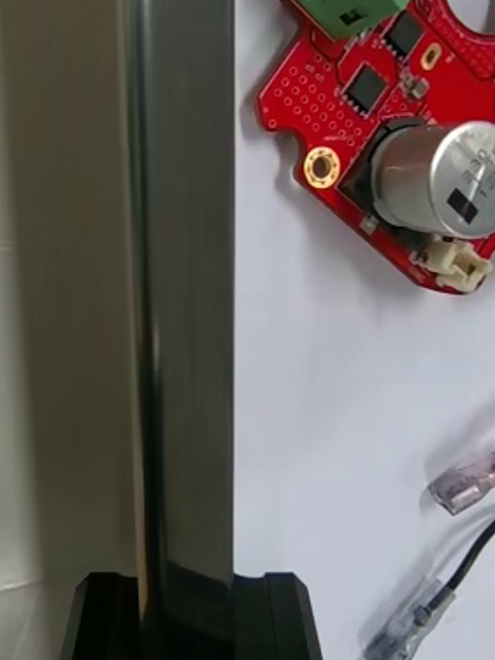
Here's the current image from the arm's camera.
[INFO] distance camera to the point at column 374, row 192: 4.7 in
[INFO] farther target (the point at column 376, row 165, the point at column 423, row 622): The point at column 423, row 622
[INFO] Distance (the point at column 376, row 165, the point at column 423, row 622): 4.1 in
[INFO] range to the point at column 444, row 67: 4.8 in
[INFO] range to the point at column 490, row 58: 5.0 in
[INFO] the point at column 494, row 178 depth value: 4.6 in
